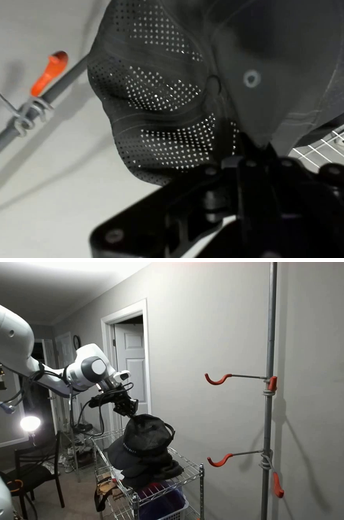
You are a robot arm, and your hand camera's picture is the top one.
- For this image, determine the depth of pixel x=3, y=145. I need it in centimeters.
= 64.9
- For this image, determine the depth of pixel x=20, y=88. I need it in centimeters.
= 92.1
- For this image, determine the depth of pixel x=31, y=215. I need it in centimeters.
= 72.4
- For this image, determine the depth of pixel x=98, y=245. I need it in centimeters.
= 8.4
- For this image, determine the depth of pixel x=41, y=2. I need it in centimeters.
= 118.7
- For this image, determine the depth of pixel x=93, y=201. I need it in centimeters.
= 78.2
